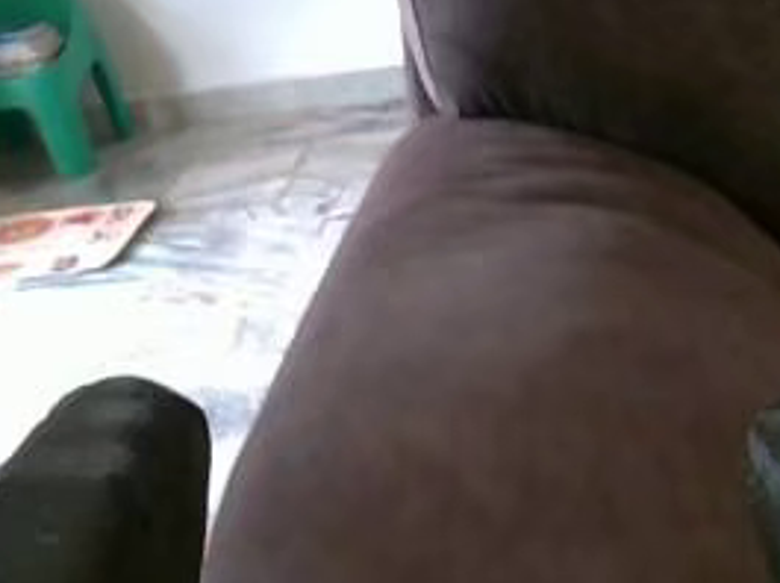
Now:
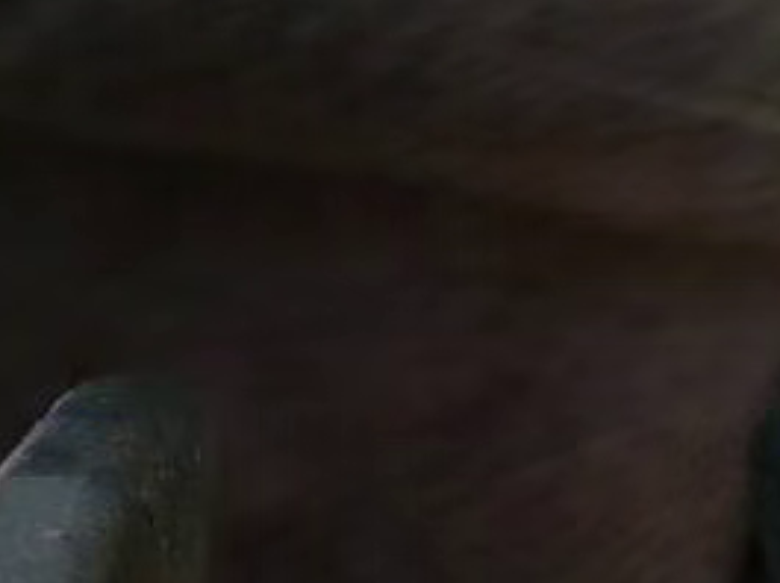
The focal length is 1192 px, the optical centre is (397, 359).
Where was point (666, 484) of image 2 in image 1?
out of view
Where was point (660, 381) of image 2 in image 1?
out of view
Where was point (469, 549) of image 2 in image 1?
out of view
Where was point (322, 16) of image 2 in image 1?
out of view
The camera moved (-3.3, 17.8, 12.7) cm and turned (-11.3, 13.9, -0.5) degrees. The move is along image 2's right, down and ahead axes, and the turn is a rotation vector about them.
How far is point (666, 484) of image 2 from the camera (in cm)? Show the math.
In image 1: out of view, so can't triangulate
Estimated depth ≈ 31.0 cm
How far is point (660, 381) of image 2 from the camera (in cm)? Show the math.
In image 1: out of view, so can't triangulate
Estimated depth ≈ 28.9 cm
